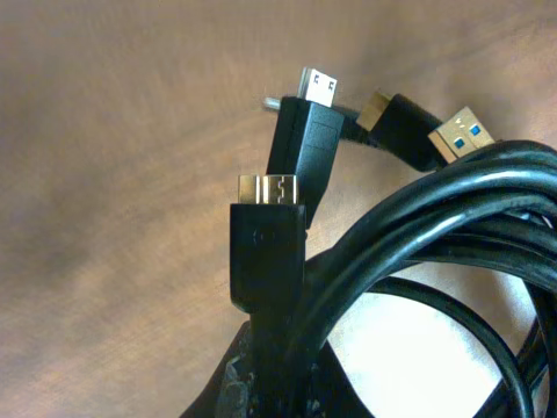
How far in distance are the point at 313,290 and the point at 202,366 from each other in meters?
0.215

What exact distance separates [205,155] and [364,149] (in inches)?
5.17

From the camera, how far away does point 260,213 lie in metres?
0.082

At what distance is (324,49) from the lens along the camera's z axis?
0.317 m

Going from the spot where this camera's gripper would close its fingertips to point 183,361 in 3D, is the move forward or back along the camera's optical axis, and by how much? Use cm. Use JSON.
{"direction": "forward", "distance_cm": 16.5}

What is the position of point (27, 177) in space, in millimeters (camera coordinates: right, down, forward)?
(-165, -21, 250)

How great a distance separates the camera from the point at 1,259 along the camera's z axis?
24.0 centimetres

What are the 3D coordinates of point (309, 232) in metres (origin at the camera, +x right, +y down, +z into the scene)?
(0.024, 0.019, 0.294)

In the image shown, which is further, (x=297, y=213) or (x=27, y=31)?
(x=27, y=31)

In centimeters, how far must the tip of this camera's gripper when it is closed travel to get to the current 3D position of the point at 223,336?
18.8

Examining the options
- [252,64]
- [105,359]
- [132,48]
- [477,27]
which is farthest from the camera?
[477,27]

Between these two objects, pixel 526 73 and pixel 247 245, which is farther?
pixel 526 73

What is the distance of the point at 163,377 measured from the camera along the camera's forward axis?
0.256m

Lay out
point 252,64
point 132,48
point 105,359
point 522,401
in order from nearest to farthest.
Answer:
point 522,401, point 105,359, point 132,48, point 252,64

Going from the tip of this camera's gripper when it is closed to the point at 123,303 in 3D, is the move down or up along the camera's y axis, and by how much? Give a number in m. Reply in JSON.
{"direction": "down", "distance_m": 0.030}

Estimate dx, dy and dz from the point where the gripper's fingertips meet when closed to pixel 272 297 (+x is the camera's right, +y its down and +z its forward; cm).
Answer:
(-0.3, -1.5, -1.4)

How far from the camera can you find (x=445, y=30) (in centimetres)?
35.4

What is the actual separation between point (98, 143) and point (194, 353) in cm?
16.0

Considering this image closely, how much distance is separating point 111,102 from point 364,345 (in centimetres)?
26.3

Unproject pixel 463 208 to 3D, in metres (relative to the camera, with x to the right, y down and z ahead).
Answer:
(0.038, 0.000, 0.076)

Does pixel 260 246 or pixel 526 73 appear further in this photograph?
pixel 526 73

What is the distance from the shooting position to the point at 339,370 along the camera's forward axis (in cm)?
6.9

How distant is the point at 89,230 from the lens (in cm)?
25.5

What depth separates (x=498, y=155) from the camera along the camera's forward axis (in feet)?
0.281

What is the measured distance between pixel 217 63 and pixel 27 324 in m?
0.223

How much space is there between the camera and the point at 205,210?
27.7 centimetres
